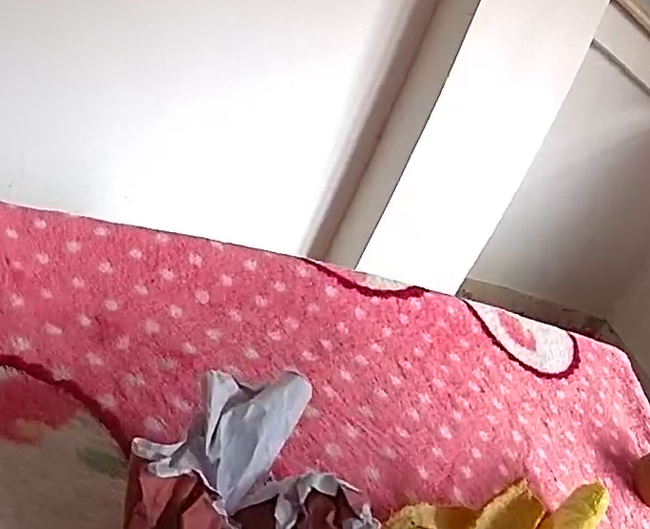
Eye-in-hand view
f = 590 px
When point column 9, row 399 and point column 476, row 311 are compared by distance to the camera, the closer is point column 9, row 399.
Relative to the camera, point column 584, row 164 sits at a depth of 58 inches.
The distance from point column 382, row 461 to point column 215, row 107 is 32 inches.
